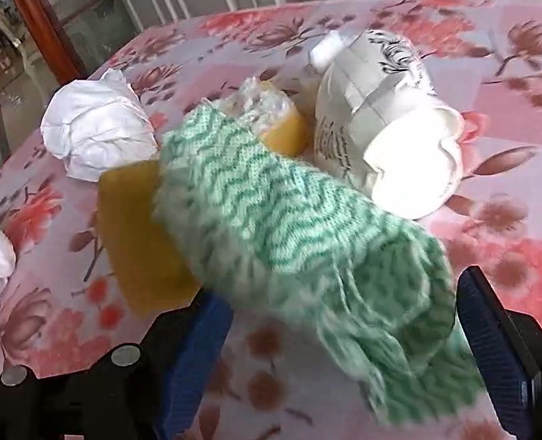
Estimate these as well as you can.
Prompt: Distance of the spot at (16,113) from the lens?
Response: 276.1 cm

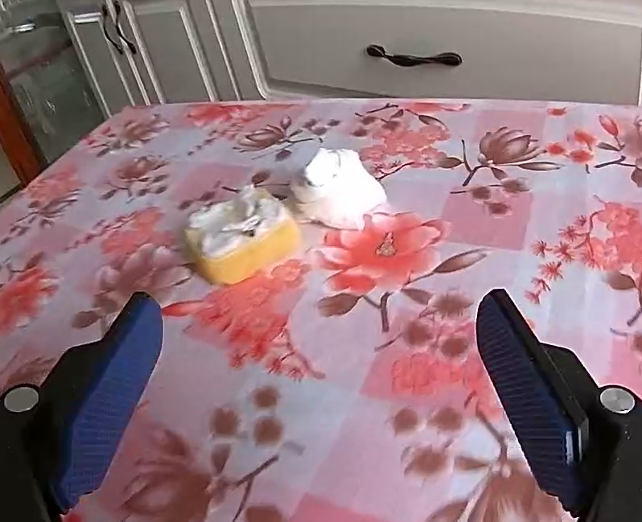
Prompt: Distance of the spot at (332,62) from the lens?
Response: 61.6 cm

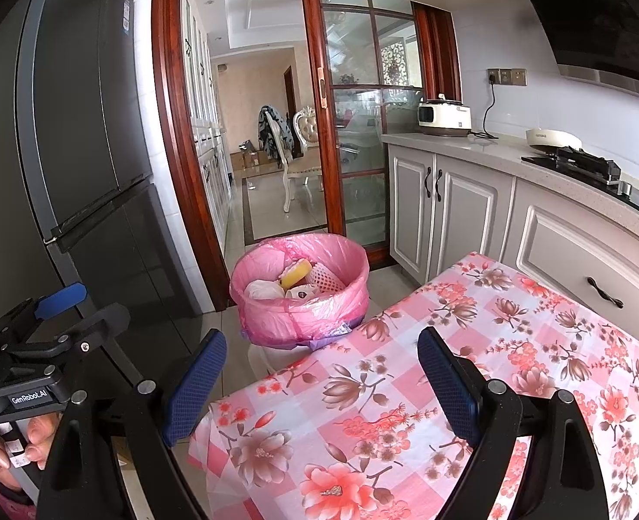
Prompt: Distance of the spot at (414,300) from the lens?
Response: 43.6 cm

